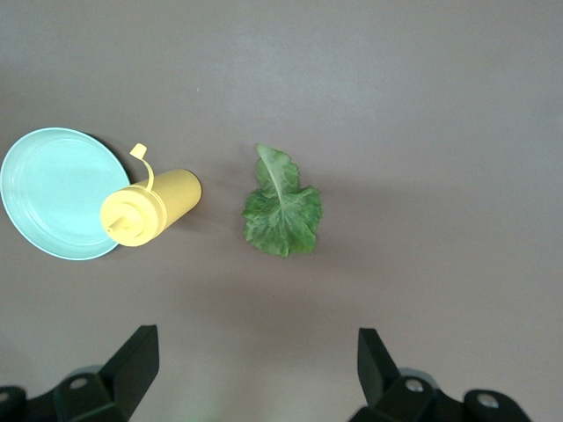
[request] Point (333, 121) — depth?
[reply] 0.476m.
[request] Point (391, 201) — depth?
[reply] 0.500m.
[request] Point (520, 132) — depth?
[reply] 0.467m.
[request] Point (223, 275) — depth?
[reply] 0.544m.
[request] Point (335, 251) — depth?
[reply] 0.524m.
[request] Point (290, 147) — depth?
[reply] 0.489m.
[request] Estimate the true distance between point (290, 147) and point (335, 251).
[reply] 0.172m.
